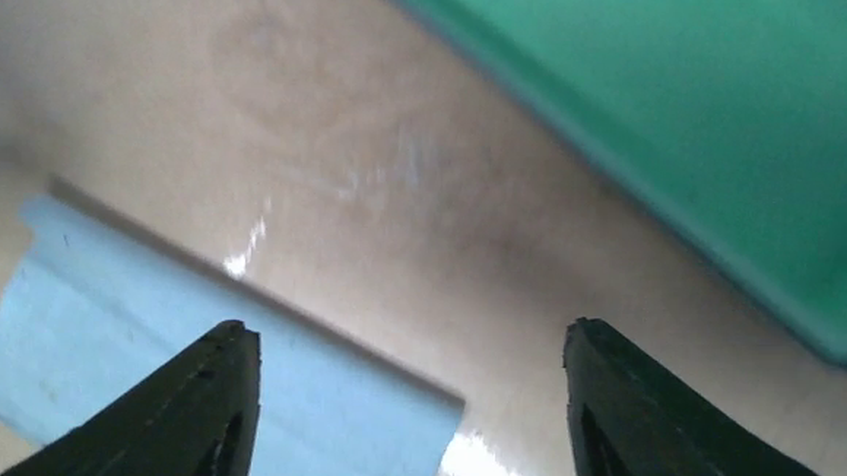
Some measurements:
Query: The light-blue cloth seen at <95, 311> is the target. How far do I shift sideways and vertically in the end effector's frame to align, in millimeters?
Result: Move 93 mm to the left and 42 mm down.
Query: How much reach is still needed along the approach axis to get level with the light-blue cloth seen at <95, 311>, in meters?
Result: Around 0.056 m to go.
